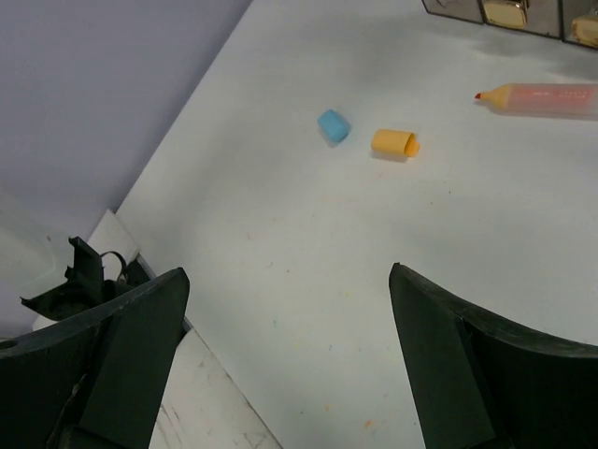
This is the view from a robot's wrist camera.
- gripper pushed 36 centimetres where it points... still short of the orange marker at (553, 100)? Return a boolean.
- False
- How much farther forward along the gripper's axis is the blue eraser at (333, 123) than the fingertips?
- 27.2 centimetres
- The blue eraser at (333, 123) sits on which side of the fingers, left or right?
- Right
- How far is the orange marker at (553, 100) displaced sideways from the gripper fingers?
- Right: 20.4 centimetres
